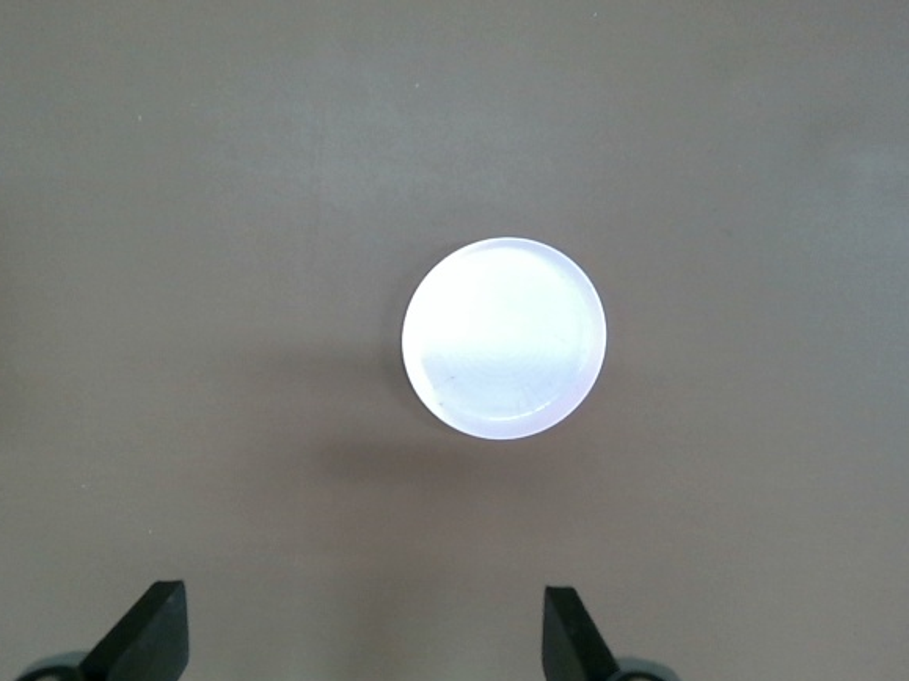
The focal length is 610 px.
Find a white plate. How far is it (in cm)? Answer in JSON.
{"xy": [506, 317], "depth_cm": 56.2}
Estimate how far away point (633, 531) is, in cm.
61.2
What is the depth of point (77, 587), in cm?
61.8
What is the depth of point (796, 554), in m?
0.619
